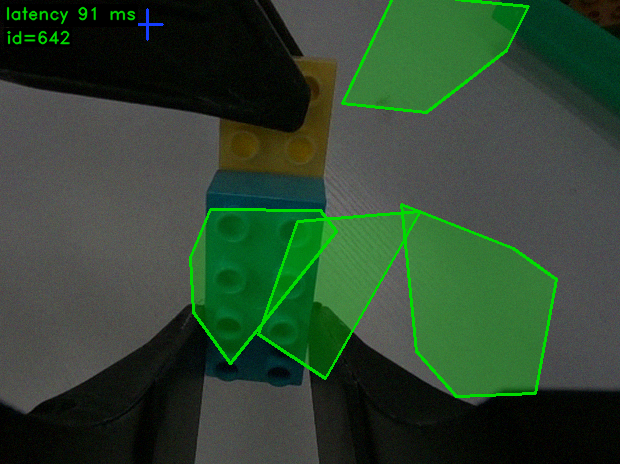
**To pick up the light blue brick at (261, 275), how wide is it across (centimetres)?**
roughly 3.1 cm

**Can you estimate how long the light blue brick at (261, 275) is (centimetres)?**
roughly 6.2 cm

